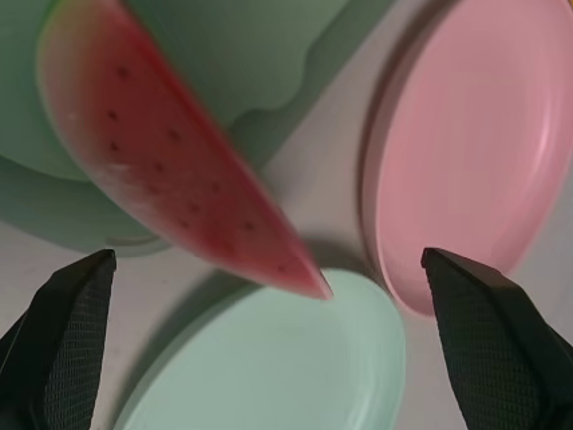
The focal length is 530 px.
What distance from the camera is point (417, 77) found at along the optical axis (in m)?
0.282

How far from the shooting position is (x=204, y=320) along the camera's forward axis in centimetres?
23.0

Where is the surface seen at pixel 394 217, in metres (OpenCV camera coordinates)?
(0.058, 0.002, 0.297)

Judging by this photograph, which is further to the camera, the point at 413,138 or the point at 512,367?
the point at 413,138

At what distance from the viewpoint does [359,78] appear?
26.2 cm

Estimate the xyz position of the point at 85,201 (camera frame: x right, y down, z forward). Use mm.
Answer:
(-75, -5, 190)

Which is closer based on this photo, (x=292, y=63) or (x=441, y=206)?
(x=292, y=63)

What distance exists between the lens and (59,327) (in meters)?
0.087

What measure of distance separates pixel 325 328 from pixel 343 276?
0.118ft

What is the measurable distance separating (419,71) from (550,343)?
215 millimetres

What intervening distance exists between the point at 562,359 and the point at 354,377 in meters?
0.228

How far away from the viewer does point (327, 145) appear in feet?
0.848

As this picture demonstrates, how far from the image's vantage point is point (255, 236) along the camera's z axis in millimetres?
173

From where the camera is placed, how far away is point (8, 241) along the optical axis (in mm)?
175

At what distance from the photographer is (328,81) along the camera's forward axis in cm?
24.9

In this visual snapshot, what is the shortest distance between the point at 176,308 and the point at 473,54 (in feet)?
0.696

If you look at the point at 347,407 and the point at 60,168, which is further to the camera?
the point at 347,407
